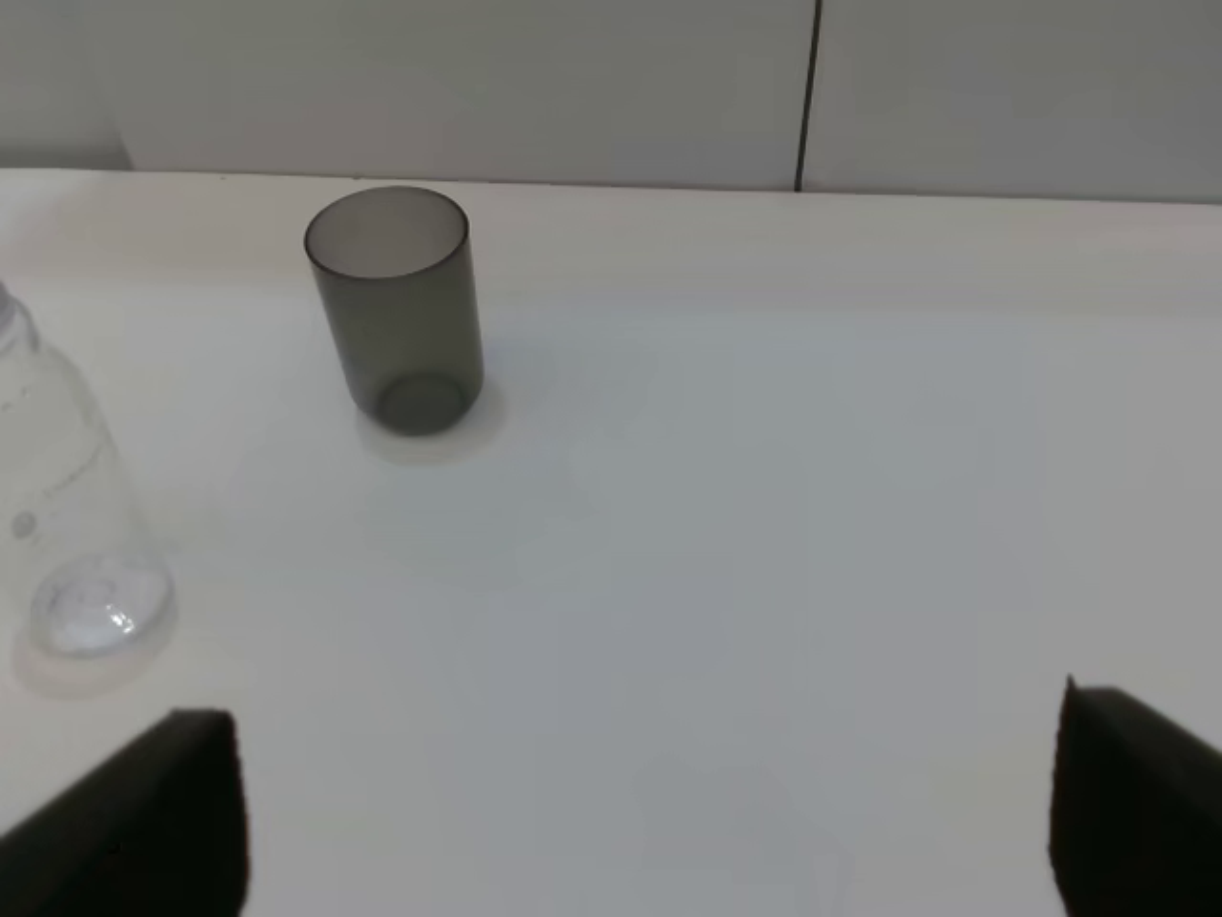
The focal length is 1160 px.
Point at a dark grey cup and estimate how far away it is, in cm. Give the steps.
Position in the image: (398, 306)
Edge pixels: (381, 187), (408, 436)
Span in pixels = √((408 − 381)² + (436 − 187)²) = 250 px
Real span ≈ 10.7 cm
Depth = focal length × real span / span in pixels = 1160 × 10.7 / 250 = 49.6 cm
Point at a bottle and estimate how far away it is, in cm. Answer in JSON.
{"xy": [69, 516], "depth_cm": 40.4}
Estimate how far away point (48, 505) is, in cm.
39.6
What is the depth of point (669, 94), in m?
0.615
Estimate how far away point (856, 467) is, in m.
0.507
